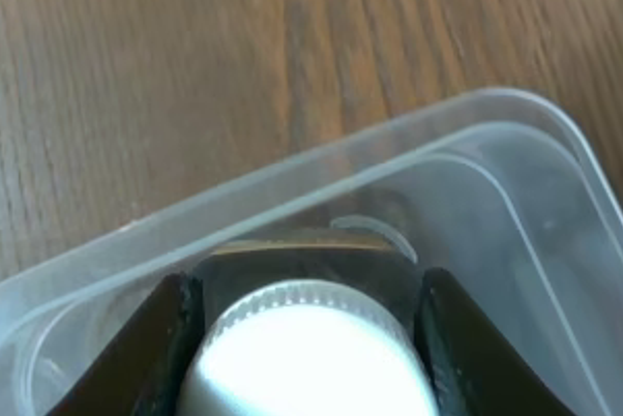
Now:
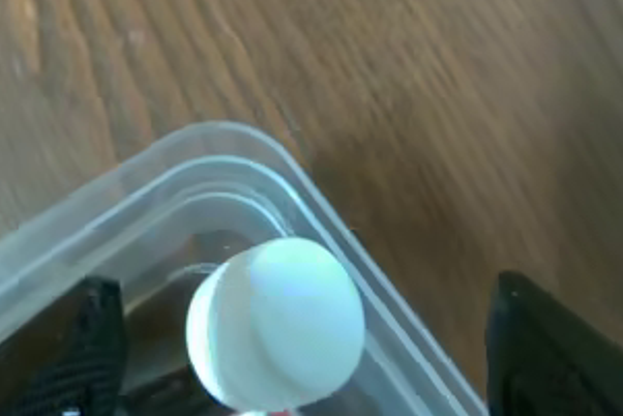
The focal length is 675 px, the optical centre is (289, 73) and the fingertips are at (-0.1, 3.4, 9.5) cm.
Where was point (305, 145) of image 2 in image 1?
[466, 72]
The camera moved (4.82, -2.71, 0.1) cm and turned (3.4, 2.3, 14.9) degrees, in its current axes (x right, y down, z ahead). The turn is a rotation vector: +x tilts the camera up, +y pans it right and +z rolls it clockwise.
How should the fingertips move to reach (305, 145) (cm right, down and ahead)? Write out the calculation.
Same point in image 1: (466, 72)
Lens distortion: small
Corrected for the turn = (466, 72) rotated by (-3.4, -2.3, -14.9) degrees = (437, 70)
Disparity in x = 437 - 305 = 132 px
Pixels from centre = 437 - 289 = 148 px
Depth = (focal length * move right - pixels from centre * move ahead) / disparity = (675 * 4.82 - 148 * 0.1) / 132 = (3253.5 - 14.8) / 132 = 3238.7 / 132 = 24.5 cm
Right of the camera = (x - centre x) * depth / focal length = (305 - 289) * 24.5 / 675 = 0.6 cm
Down from the camera = (y - centre y) * depth / focal length = (145 - 73) * 24.5 / 675 = 2.6 cm
Offset = (right, down, depth) - fingertips = (0.6, 2.6, 24.5) - (-0.1, 3.4, 9.5) = (0.7, -0.8, 15.0) cm
Would the fingertips close on that exact spot? no
